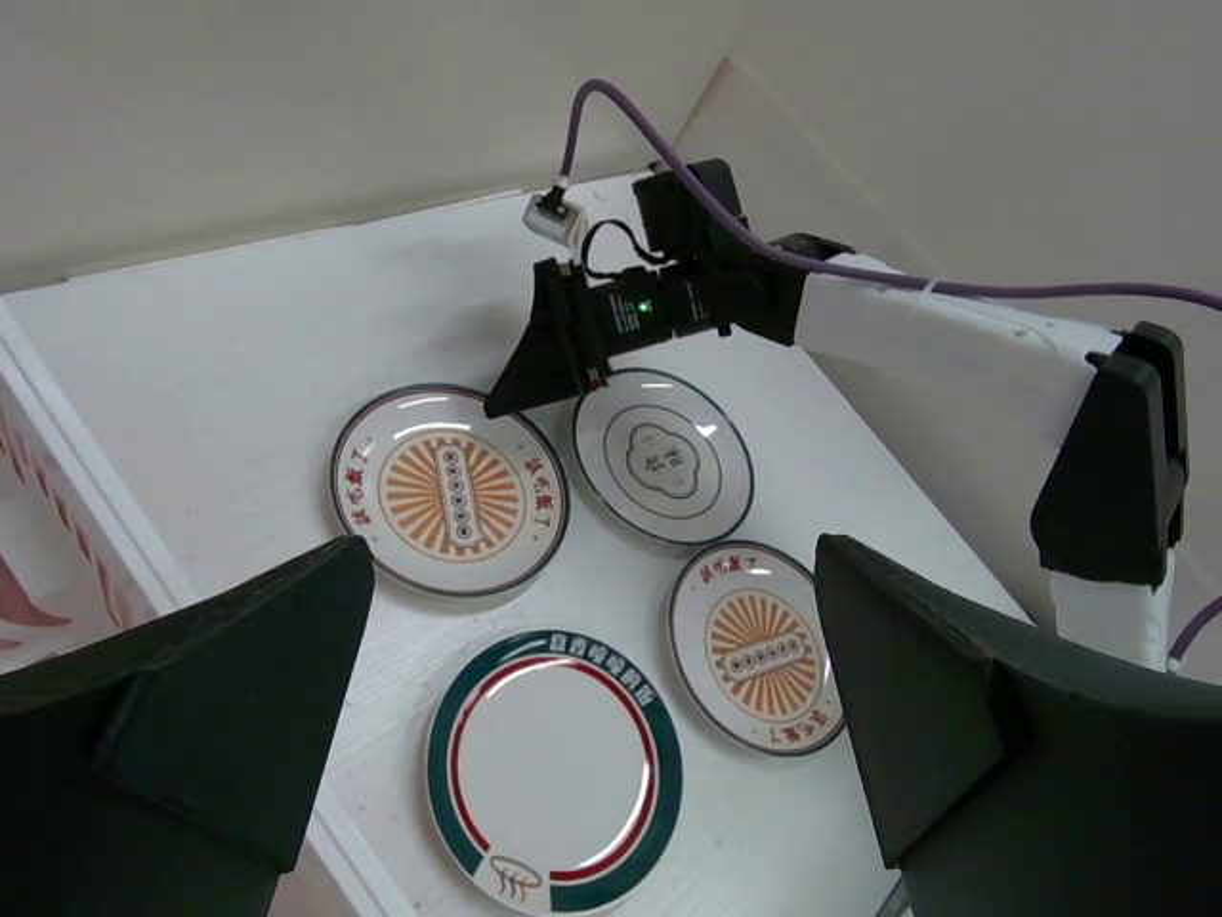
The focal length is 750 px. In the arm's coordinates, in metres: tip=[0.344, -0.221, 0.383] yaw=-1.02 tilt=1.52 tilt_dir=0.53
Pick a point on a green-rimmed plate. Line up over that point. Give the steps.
Green-rimmed plate: at (554, 744)
Going straight down, the gripper lands at: (345, 842)
Gap right in the picture ≈ 0.122 m
Gap up in the picture ≈ 0.069 m
Picture right, in the arm's axes = (cos(yaw), sin(yaw)) = (cos(-1.02), sin(-1.02)) = (0.523, -0.852)
Picture up, in the arm's axes = (-sin(yaw), cos(yaw)) = (0.852, 0.523)
Move = gap right × picture right + gap up × picture up = 0.122 × (0.523, -0.852) + 0.069 × (0.852, 0.523) = (0.123, -0.068) m
Target = tip + move = (0.344, -0.221) + (0.123, -0.068) = (0.467, -0.289) m
Distance to move = √(0.123² + (-0.068)²) = 0.141 m
Lined up already (within 0.02 m)? 0.141 ≥ 0.02, so no
